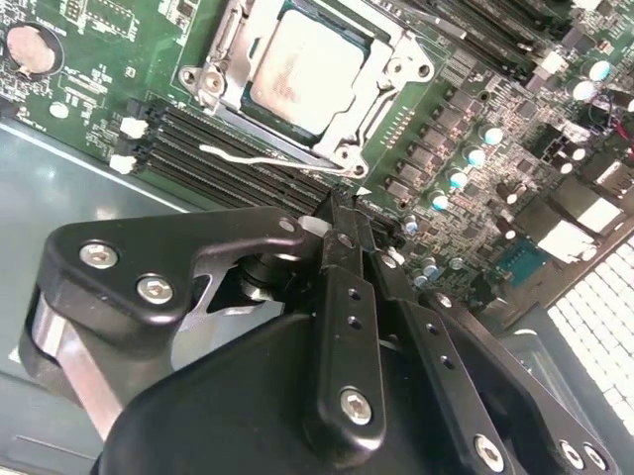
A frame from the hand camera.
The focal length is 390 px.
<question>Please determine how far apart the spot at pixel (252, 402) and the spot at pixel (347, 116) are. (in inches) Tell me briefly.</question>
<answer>Close to 5.9in.</answer>
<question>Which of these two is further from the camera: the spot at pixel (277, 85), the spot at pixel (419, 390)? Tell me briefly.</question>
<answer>The spot at pixel (277, 85) lies farther out.</answer>
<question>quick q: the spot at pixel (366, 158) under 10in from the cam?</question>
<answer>yes</answer>
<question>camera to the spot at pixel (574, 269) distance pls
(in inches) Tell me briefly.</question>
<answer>7.8in or so.</answer>
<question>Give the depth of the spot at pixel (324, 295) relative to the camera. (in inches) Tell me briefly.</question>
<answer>Maybe 3.5in.</answer>
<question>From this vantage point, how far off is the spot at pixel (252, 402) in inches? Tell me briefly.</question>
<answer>2.5in.</answer>
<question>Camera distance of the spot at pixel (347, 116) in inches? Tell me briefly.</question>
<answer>That's 7.3in.</answer>
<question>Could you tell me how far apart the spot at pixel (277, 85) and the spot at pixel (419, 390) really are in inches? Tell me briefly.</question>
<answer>5.7in or so.</answer>
